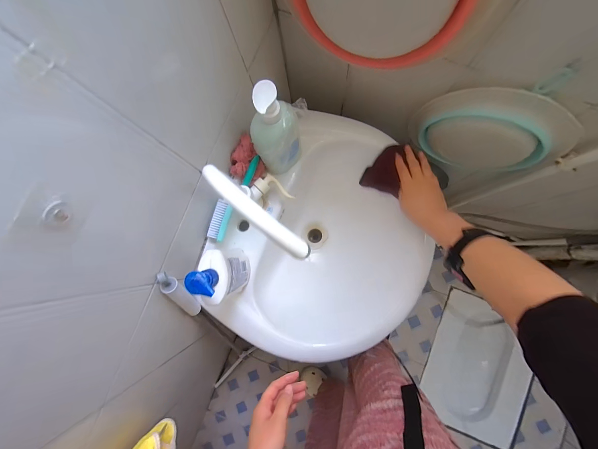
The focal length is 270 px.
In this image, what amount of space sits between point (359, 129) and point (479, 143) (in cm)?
25.0

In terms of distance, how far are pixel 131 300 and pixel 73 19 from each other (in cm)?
34.4

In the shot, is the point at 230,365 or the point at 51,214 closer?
the point at 51,214

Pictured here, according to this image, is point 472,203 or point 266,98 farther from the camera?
point 472,203

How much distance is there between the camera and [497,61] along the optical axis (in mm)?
569

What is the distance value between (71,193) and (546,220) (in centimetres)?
98.9

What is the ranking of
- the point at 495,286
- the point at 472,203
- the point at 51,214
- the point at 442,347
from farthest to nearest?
the point at 442,347 > the point at 472,203 > the point at 495,286 > the point at 51,214

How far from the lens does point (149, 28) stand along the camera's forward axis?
29.3 cm

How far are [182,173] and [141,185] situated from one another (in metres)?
0.070

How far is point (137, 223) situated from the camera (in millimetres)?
350

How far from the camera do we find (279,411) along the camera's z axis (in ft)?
1.316

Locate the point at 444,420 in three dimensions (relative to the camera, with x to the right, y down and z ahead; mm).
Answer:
(568, 764, 1033)

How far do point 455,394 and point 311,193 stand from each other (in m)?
1.022

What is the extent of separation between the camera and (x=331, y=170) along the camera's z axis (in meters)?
0.651

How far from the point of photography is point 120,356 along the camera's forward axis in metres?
0.414

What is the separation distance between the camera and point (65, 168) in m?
0.234

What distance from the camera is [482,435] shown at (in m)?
0.990

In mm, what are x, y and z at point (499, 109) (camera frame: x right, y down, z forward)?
(355, -203, 470)

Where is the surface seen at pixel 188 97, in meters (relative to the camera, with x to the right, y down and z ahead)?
(-0.155, -0.177, 0.371)

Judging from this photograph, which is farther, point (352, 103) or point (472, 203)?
point (472, 203)

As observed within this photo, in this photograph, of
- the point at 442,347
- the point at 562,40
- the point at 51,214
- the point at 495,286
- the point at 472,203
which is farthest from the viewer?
the point at 442,347

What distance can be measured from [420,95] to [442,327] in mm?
952

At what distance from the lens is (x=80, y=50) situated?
220 mm
